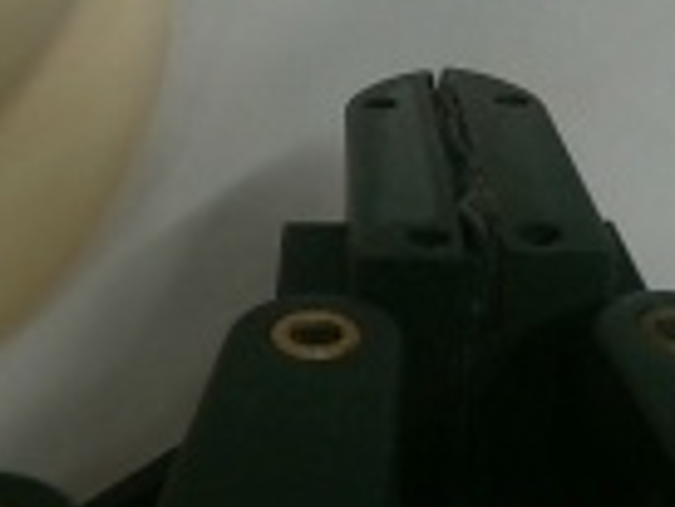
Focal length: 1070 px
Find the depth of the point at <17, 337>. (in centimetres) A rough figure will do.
12 cm
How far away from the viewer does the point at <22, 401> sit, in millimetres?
119 mm
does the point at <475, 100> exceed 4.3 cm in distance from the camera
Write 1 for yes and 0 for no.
1
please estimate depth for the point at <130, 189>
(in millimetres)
128 mm
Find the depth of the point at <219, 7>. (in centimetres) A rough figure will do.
14 cm
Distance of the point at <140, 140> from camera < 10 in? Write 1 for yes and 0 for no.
1
